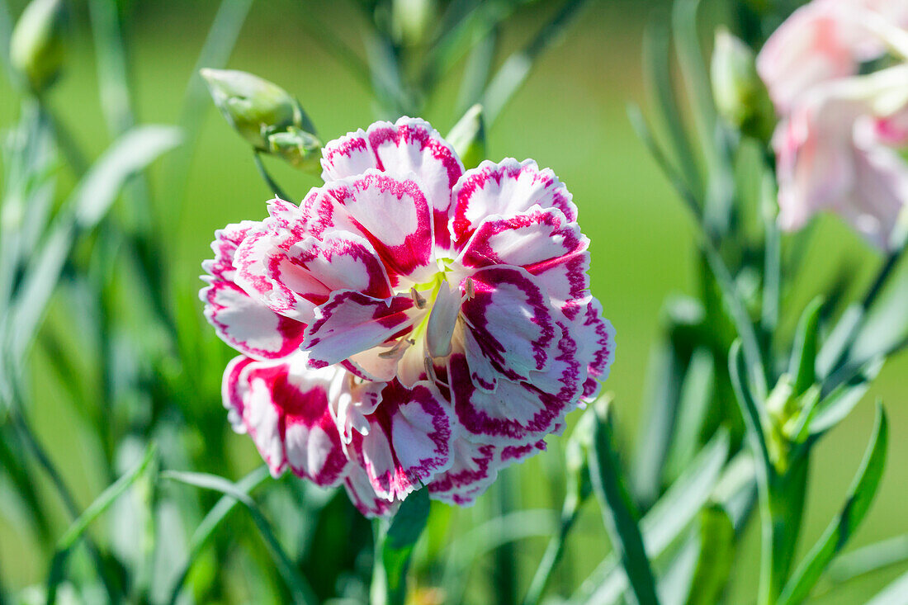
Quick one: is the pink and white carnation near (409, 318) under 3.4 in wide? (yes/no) yes
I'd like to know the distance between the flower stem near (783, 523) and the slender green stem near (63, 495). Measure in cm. approx. 10.5 cm
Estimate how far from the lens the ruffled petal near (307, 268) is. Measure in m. approx. 0.146 m
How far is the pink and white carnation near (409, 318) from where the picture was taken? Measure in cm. approx. 15.1 cm
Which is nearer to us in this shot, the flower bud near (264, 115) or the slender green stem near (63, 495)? the flower bud
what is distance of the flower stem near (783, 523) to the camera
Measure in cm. approx. 18.6 cm
